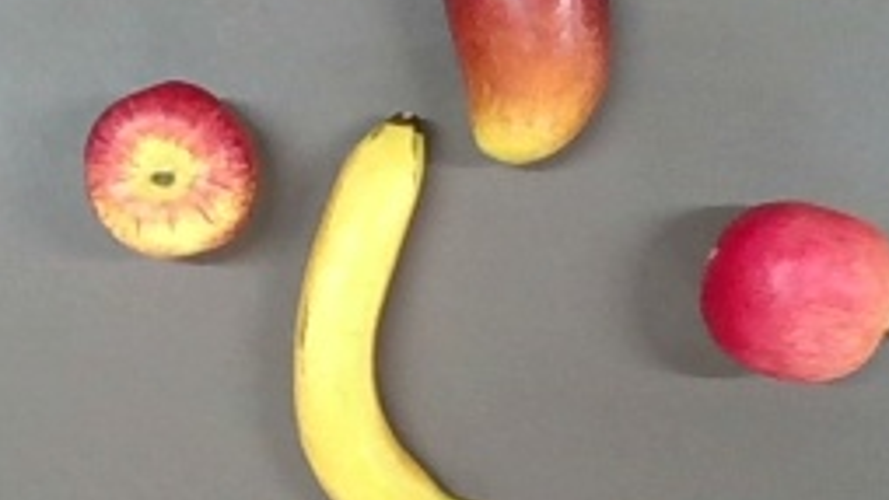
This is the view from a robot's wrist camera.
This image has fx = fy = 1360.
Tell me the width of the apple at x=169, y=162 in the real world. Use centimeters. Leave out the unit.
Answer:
7.0
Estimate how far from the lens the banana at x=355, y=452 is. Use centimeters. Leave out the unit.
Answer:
59.2
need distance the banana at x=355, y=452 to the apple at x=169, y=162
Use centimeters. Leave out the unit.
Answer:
14.7
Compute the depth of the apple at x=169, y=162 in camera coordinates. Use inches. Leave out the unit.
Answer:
21.6
